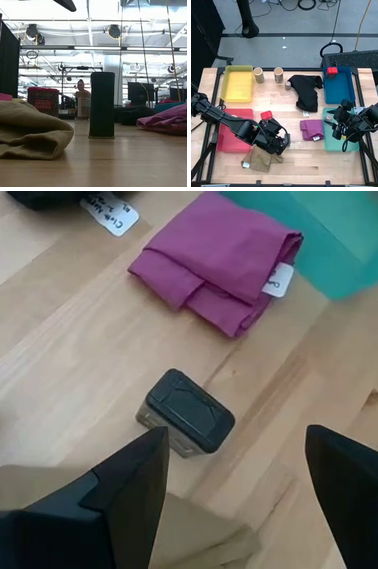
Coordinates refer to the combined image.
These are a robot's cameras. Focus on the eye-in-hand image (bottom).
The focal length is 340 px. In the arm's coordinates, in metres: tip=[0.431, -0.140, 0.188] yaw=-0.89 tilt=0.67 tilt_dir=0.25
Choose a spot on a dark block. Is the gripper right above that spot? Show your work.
Dark block: pixel (185, 411)
Spot straight below the gripper: (143, 461)
Error right in the image ≈ 0.013 m
Error up in the image ≈ 0.029 m
Image right, in the arm's axes = (cos(yaw), sin(yaw)) = (cos(-0.89), sin(-0.89)) = (0.629, -0.777)
Image up, in the arm's axes = (-sin(yaw), cos(yaw)) = (0.777, 0.629)
Move = error right · image right + error up · image up = 0.013 · (0.629, -0.777) + 0.029 · (0.777, 0.629) = (0.031, 0.008) m
Goal = tip + move = (0.431, -0.140) + (0.031, 0.008) = (0.462, -0.132) m
Length of the move = √(0.031² + 0.008²) = 0.032 m
Lined up (within 0.02 m)? 0.032 ≥ 0.02, so no
